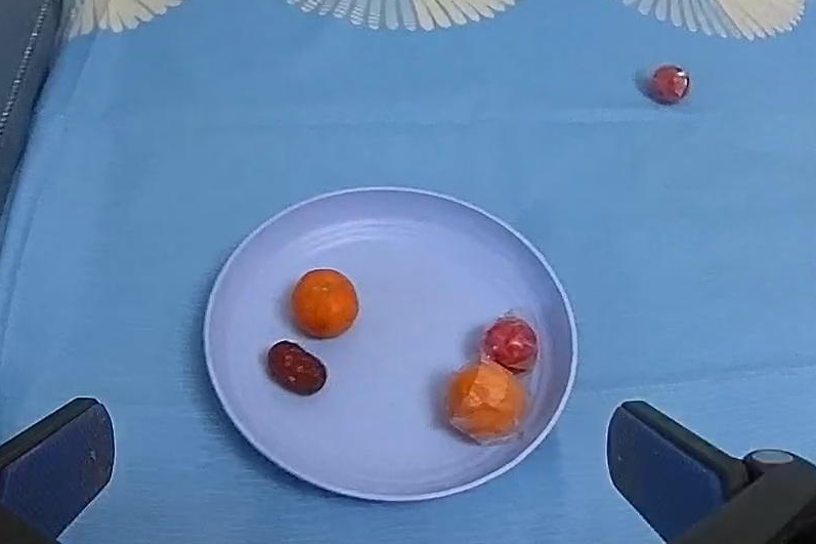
Question: Which object is smaller, the orange at 323,298 or the pale blue plate at 430,265, in terms of real physical size?
Answer: The orange

Question: Tell me the move, in the camera's own directions (left/right, up/down, forward/back), that brings the orange at 323,298 to where the dark red date at 294,368 is. (in cm)
Answer: Left by 1.4 cm, down by 3.5 cm, back by 2.0 cm

Question: In the wrist camera image, does the red fruit at 510,340 need to be moved right or left to be at the dark red date?
Answer: Left

